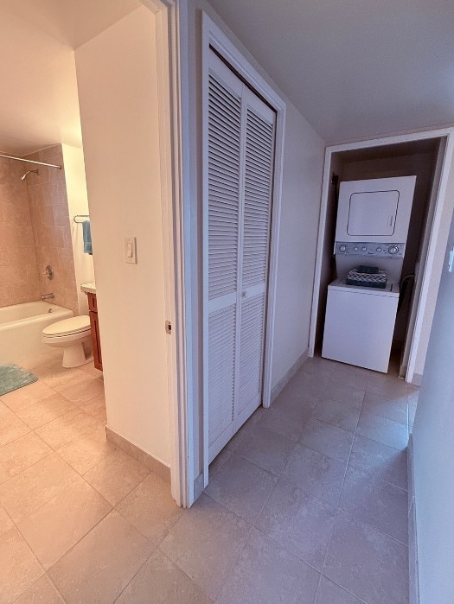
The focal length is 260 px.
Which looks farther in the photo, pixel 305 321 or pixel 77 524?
pixel 305 321

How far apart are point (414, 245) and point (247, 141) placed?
2.65 meters

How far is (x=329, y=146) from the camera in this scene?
94.2 inches

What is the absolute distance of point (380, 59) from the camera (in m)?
1.24

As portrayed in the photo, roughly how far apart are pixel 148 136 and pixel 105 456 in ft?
5.83

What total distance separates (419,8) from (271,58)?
61 centimetres

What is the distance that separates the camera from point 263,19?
3.32 ft

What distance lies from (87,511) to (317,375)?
2.04 meters

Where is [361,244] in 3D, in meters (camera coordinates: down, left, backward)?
(-0.59, -1.37, -2.61)

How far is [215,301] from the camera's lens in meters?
1.33

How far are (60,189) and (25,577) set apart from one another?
299 centimetres

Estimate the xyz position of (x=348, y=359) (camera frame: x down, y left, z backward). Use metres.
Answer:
(0.59, -1.27, -2.76)

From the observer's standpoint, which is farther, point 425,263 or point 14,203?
point 14,203

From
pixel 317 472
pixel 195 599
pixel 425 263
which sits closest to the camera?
pixel 195 599

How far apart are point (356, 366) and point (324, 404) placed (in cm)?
84

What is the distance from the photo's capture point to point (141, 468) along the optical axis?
155cm

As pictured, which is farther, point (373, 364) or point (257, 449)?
point (373, 364)

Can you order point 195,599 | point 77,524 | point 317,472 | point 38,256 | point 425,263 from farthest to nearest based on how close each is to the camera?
point 38,256
point 425,263
point 317,472
point 77,524
point 195,599

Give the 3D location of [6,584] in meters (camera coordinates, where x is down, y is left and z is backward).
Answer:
(1.08, 0.85, -1.04)

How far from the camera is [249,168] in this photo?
142cm

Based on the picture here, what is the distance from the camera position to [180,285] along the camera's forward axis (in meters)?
1.07

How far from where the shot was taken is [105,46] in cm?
107

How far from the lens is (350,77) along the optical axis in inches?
54.5
